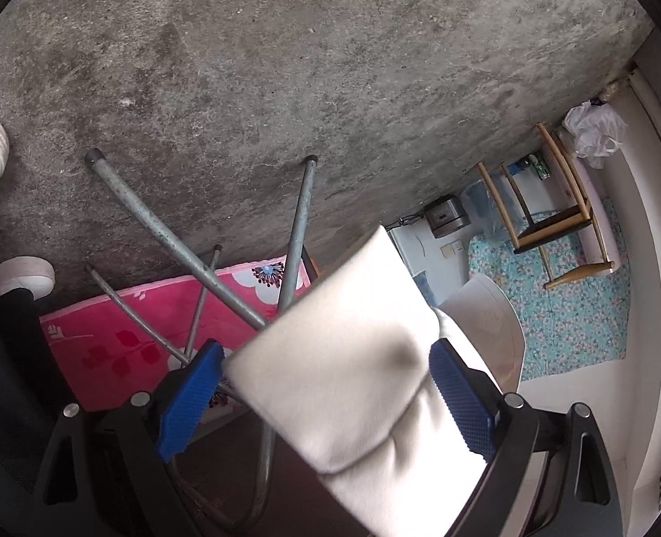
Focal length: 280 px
Input: Point to a pink flowered blanket, then give the depth in centimeters. Not visible? Then just say none.
Output: column 113, row 326, 50.9 centimeters
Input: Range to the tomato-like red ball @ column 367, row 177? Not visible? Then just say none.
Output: none
